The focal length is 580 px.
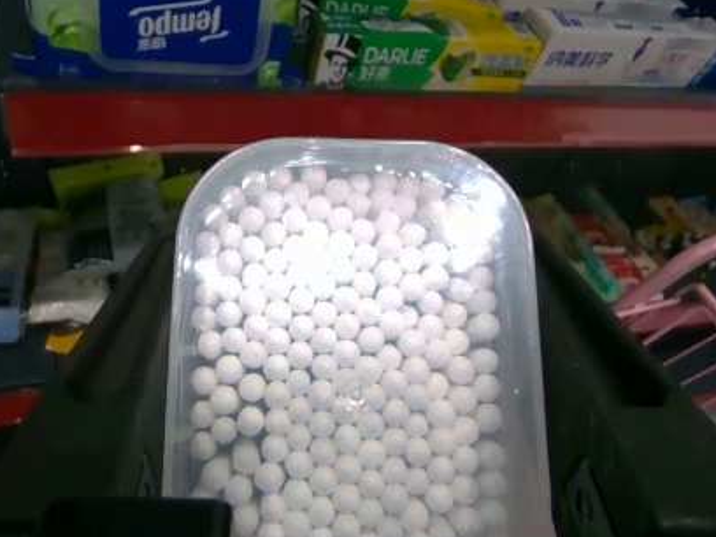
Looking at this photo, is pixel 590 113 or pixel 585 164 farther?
pixel 585 164

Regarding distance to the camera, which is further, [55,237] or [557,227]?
[557,227]

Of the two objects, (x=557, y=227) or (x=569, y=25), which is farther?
(x=557, y=227)

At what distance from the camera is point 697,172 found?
47.31 inches

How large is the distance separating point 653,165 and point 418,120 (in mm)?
859

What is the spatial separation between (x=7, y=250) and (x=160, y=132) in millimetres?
432

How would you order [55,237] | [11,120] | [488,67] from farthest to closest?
[55,237] → [488,67] → [11,120]

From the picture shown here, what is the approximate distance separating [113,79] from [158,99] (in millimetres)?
30

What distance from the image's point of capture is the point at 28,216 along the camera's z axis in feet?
2.361

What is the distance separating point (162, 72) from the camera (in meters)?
0.355

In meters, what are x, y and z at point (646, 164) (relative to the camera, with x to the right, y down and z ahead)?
(0.535, -0.198, 1.143)

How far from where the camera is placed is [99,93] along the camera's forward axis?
1.141 feet

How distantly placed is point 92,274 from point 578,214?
0.823 metres

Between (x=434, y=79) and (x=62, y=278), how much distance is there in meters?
0.499

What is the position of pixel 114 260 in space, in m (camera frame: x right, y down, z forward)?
(-0.294, -0.009, 0.664)

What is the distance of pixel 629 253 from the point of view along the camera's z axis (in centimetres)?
105.7

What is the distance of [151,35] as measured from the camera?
335 millimetres

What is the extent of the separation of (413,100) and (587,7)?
0.739 feet

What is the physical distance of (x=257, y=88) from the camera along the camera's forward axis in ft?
1.274

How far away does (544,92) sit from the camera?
0.507m

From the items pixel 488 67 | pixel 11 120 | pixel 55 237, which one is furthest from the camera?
pixel 55 237

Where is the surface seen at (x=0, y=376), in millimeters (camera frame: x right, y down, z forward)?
(-411, 125, 623)

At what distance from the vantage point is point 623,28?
20.01 inches
